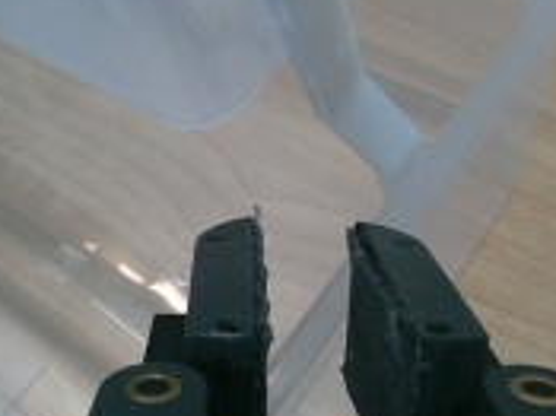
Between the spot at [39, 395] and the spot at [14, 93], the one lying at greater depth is the spot at [14, 93].
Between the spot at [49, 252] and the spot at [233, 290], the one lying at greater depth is the spot at [49, 252].
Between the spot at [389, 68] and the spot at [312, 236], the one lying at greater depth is the spot at [389, 68].
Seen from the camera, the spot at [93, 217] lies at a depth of 25.1 centimetres.
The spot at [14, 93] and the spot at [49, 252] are 8.6 centimetres apart.
